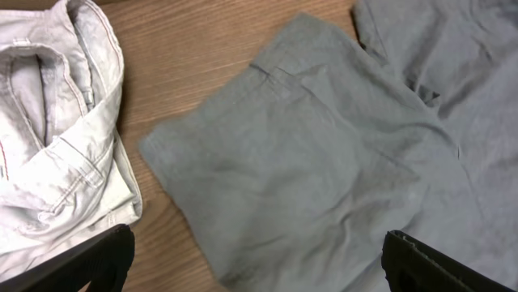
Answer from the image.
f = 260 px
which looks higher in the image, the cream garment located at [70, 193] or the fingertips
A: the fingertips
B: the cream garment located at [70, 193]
B
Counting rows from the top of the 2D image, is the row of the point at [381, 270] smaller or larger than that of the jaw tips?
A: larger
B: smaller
A
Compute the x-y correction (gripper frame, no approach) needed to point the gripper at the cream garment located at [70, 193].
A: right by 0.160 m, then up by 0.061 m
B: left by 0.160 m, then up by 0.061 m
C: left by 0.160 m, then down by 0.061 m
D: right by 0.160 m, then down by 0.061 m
C
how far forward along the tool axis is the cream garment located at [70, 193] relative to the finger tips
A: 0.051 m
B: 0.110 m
B
